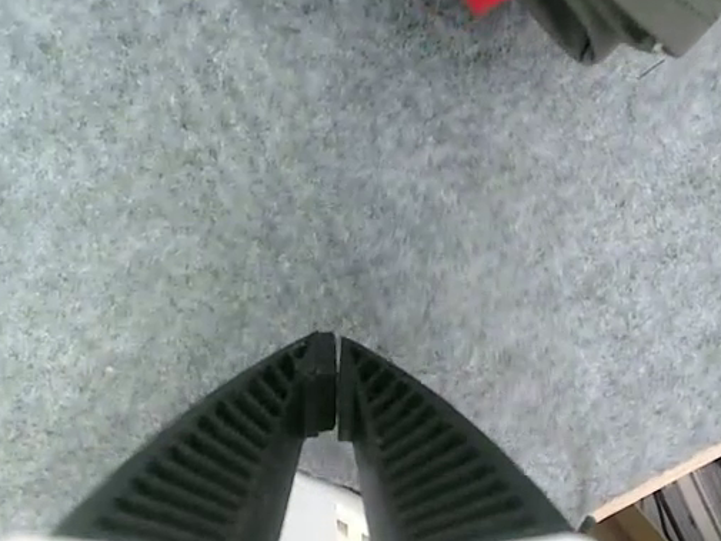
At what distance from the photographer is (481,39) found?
0.704 ft

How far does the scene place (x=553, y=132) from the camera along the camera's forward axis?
0.221 meters

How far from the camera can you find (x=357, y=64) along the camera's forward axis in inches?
8.44

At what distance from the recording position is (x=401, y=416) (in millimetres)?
110

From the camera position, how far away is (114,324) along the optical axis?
0.225 metres

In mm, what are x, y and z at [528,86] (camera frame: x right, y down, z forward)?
(58, -63, 218)

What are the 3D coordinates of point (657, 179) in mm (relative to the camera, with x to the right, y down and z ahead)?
(105, -32, 226)

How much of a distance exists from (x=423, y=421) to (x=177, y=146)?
0.483 feet

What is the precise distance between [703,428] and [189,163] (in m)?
0.212

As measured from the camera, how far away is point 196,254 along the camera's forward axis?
0.731ft

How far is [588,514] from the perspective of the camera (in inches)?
9.70

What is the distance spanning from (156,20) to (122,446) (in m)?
0.146

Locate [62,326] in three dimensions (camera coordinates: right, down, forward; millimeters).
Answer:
(-102, 19, 226)

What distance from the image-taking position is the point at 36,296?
0.736ft

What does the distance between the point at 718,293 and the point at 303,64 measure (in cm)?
17.0

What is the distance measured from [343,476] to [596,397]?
3.83 inches

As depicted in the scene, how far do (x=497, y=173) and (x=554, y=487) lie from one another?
120 millimetres

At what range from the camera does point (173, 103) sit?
215mm
